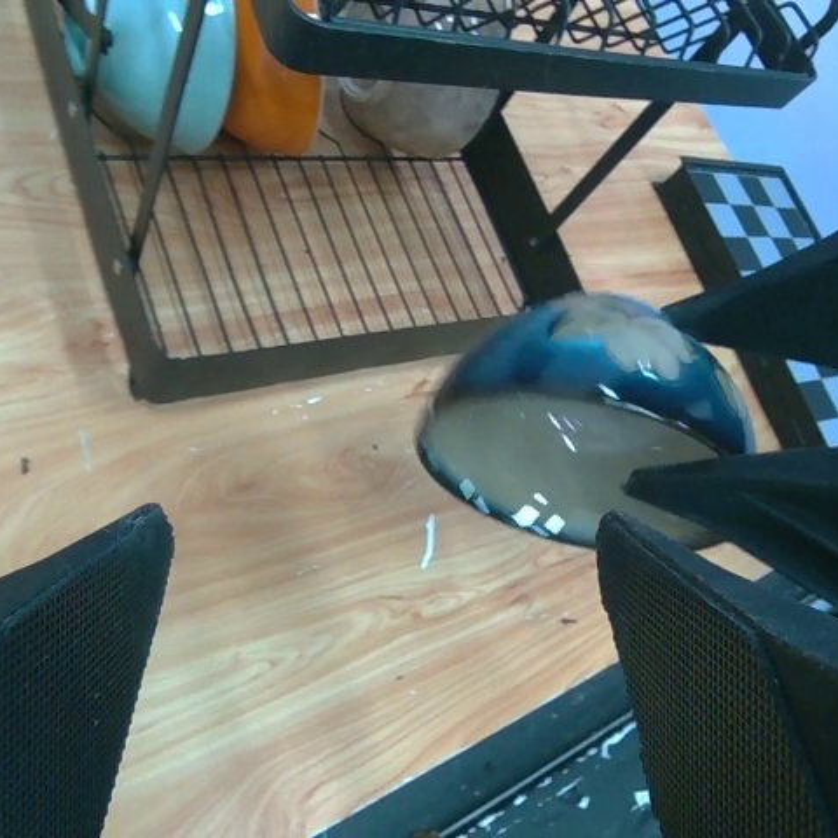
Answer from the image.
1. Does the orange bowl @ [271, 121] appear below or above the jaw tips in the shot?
above
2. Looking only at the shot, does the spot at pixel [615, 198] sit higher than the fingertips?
yes
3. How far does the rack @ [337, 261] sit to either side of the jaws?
1.4 inches left
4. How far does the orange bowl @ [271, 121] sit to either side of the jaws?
2.8 inches left
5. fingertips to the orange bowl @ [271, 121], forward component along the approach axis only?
13.0 inches
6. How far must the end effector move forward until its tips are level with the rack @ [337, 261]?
12.7 inches
